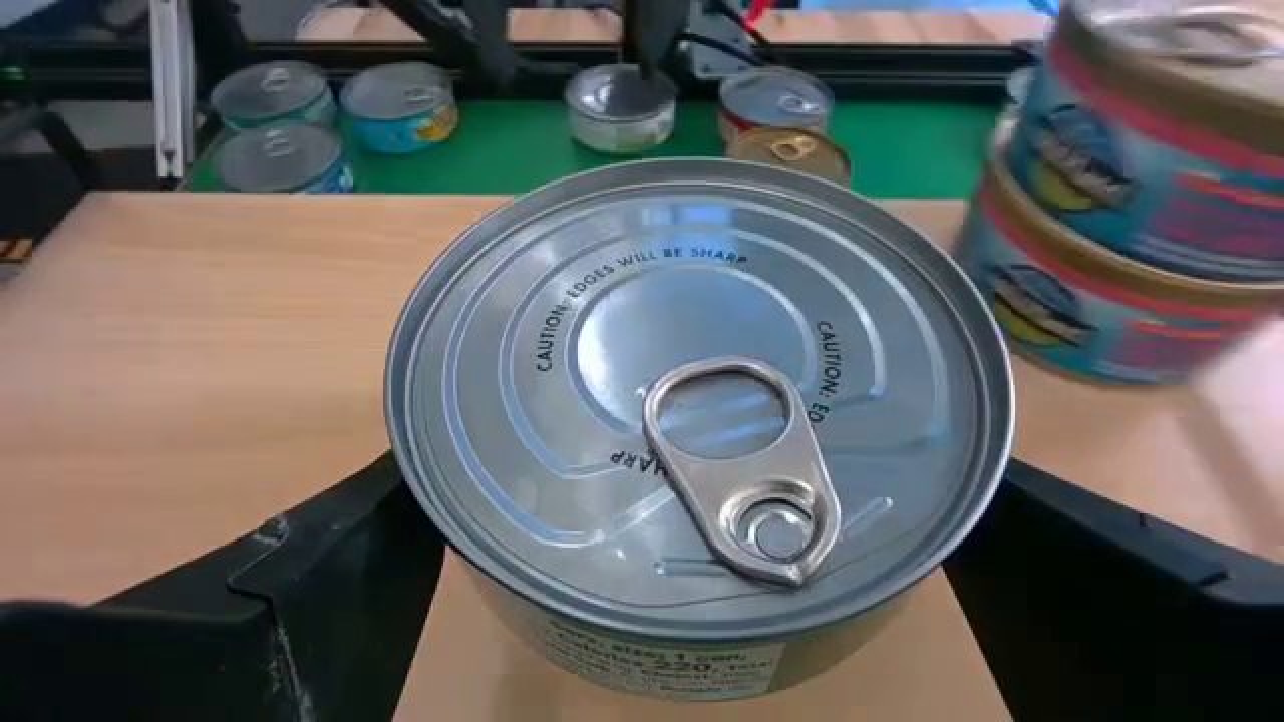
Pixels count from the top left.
If the silver-topped can at column 269, row 93 were picked up and set down at the silver can at column 697, row 384, which way would it have moved across the image: left or right? Return JSON.
=> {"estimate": "right"}
in the image, relative to the silver-topped can at column 269, row 93, is the gold lid at column 795, row 149 left or right? Return JSON.
=> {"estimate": "right"}
In this image, would the silver-topped can at column 269, row 93 be right or left of the pull-tab at column 759, row 498? Return JSON.
=> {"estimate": "left"}
Is the pull-tab at column 759, row 498 more than 3.7 centimetres wide from edge to edge? Return JSON.
=> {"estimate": false}
Given the silver can at column 697, row 384, is the pull-tab at column 759, row 498 down or up from it in the picture? Return JSON.
=> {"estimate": "down"}
Say whether the silver can at column 697, row 384 appears up or down from the gold lid at column 795, row 149 in the image. Return JSON.
=> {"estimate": "down"}
To place the pull-tab at column 759, row 498 at the silver-topped can at column 269, row 93, would a person move it down or up in the picture? Return JSON.
=> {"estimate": "up"}
If someone dragged the silver-topped can at column 269, row 93 to the pull-tab at column 759, row 498, would that drag bring the object closer to the camera or farther from it? Return JSON.
=> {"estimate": "closer"}
